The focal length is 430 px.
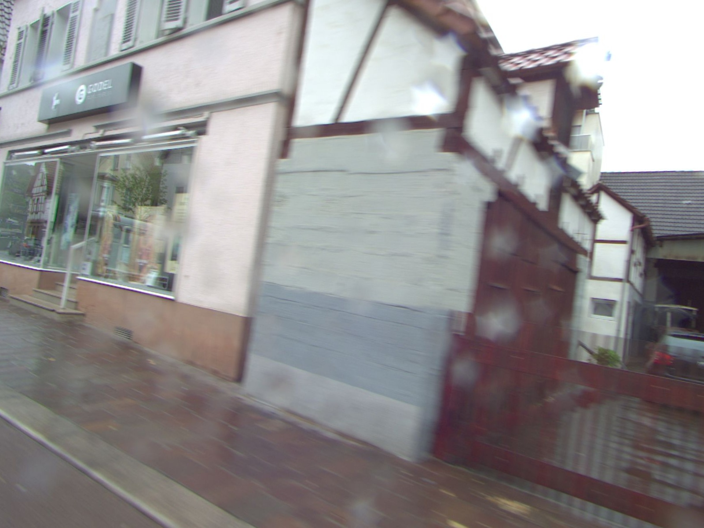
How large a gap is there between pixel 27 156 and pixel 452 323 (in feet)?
34.5

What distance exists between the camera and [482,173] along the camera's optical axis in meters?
4.30

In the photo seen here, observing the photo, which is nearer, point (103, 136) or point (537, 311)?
point (537, 311)

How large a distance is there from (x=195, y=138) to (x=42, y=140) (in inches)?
208

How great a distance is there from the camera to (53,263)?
1065 cm

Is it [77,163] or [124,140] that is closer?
[124,140]

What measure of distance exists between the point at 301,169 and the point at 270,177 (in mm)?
893

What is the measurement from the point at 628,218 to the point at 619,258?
1277 millimetres

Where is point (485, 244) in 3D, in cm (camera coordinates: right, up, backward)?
(141, 19, -446)

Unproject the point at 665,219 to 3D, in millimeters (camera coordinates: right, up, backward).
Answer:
(15994, 2168, -21203)

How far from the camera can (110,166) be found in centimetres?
819

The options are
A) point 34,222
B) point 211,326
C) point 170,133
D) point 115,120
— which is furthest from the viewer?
point 34,222

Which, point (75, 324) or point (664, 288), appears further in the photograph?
point (664, 288)

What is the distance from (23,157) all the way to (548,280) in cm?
1129

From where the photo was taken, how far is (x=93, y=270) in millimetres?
8008

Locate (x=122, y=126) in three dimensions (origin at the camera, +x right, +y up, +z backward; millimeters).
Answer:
(-3862, 2232, -7685)

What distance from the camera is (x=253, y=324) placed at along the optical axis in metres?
5.43

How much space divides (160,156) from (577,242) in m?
7.32

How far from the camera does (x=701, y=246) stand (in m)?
15.8

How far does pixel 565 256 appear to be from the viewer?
737cm

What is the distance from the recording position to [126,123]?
24.9 feet

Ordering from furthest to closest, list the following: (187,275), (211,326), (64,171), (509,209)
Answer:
(64,171), (187,275), (211,326), (509,209)

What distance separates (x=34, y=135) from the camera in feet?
32.7
